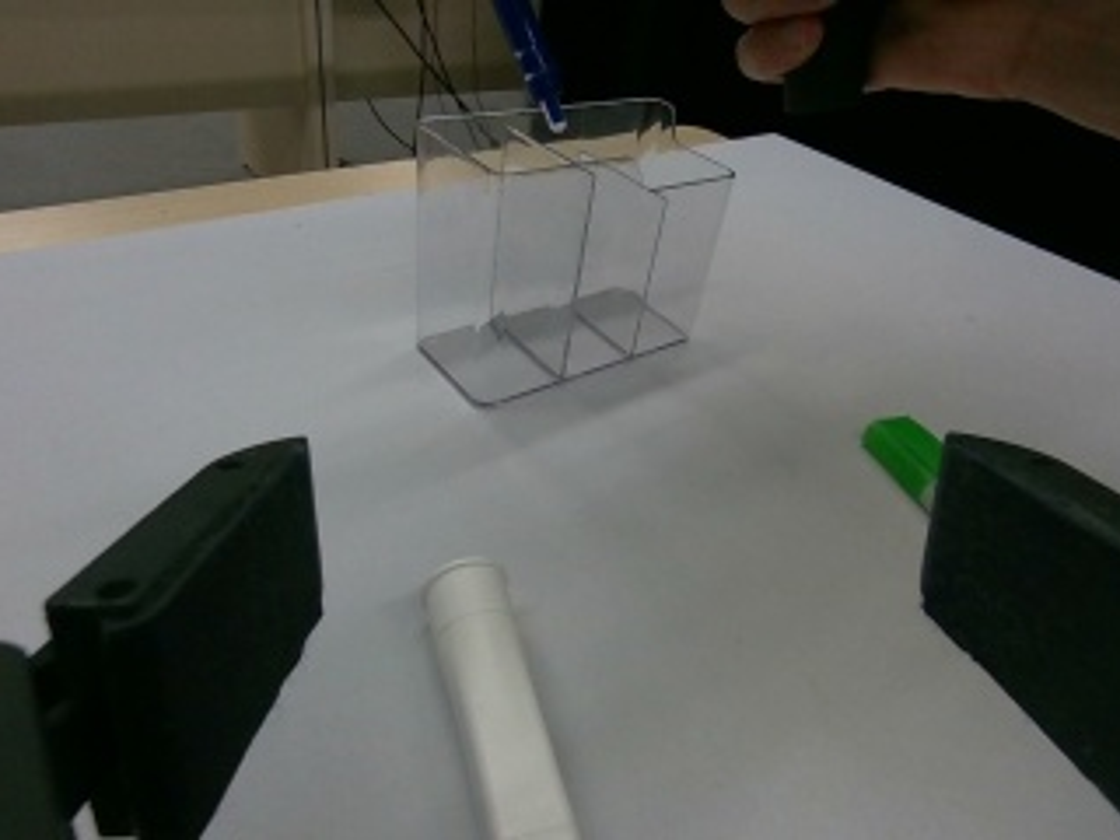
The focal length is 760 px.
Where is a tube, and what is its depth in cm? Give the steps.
Location: (498, 698)
Opposite edges: (455, 717), (532, 695)
Apparent span = √((532 − 455)² + (717 − 695)²) = 80 px
Real span ≈ 2.0 cm
Distance from the camera = focal length × real span / apparent span = 760 × 2.0 / 80 = 19.0 cm
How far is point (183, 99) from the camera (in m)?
1.59
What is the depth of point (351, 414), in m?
0.31
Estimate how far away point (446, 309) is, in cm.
31.4
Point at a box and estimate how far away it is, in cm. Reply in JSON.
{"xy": [575, 246], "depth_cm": 29.4}
